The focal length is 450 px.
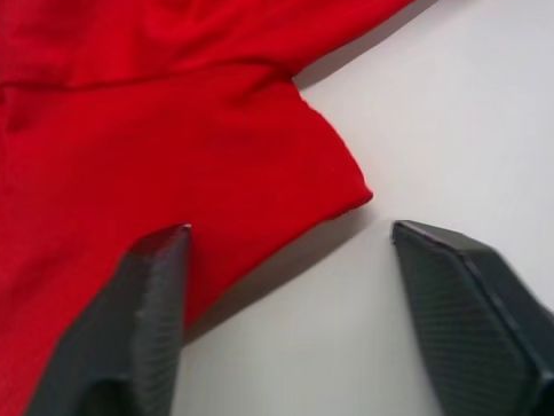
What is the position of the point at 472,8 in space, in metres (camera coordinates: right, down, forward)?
(0.051, -0.052, 0.121)

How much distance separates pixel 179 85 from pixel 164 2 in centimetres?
2.6

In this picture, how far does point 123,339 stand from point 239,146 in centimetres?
5.4

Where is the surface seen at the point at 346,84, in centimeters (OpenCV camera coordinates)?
(1.9, -3.3, 12.3)

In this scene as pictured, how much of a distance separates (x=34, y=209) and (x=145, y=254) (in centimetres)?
4.8

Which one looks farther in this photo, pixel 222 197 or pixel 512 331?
pixel 222 197

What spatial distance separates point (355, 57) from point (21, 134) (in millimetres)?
93

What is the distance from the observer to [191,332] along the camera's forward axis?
104 mm

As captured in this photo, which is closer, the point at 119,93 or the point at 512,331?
the point at 512,331

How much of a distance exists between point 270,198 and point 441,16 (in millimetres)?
71

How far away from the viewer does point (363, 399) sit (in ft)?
0.30

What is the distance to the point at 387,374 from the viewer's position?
9.2cm

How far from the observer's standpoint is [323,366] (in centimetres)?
9.5

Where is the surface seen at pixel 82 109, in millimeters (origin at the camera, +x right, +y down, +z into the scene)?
(-51, -26, 114)

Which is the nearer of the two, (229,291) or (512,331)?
(512,331)

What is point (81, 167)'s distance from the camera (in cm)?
10.7

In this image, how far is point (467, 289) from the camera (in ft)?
0.23

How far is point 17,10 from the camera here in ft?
0.37

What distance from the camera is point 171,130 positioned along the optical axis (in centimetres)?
10.6

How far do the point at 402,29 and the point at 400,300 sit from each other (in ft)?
0.24

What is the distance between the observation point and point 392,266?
0.10m
